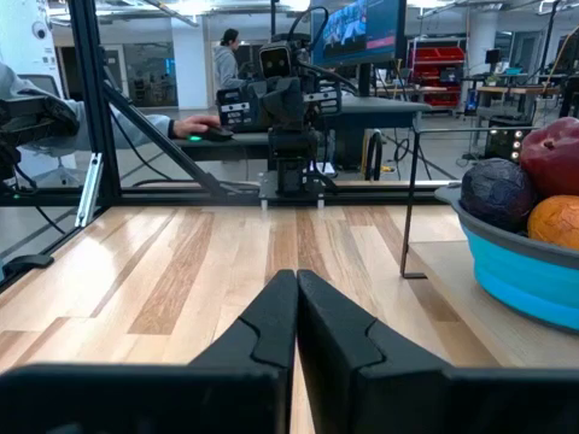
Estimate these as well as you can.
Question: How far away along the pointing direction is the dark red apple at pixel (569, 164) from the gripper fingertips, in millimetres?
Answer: 203 millimetres.

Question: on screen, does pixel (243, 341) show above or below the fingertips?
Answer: Below.

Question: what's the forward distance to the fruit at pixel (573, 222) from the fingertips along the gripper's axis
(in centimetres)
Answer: 16.4 centimetres.

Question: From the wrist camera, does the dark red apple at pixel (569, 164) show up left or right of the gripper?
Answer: Right.

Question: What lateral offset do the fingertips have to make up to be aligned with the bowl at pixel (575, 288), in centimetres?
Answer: Right: 21.4 centimetres.

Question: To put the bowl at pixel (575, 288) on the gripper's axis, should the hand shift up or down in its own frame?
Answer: Down.

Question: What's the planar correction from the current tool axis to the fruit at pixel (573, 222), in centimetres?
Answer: Right: 21.4 centimetres / down: 4.4 centimetres.

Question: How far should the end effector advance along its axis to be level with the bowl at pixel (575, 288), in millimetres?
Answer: 145 millimetres.

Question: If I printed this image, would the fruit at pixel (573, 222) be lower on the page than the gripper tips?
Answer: No.

